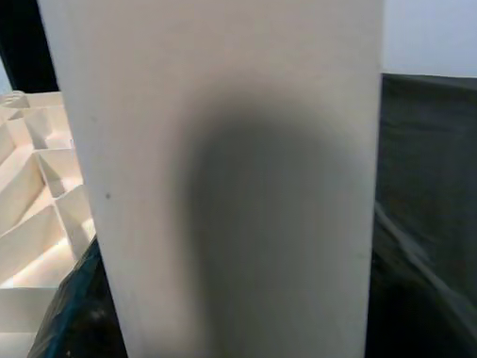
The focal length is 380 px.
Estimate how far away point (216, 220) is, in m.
0.055
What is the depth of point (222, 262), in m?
0.055
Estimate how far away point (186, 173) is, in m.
0.054
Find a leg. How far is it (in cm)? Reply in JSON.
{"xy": [222, 117], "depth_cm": 5.1}
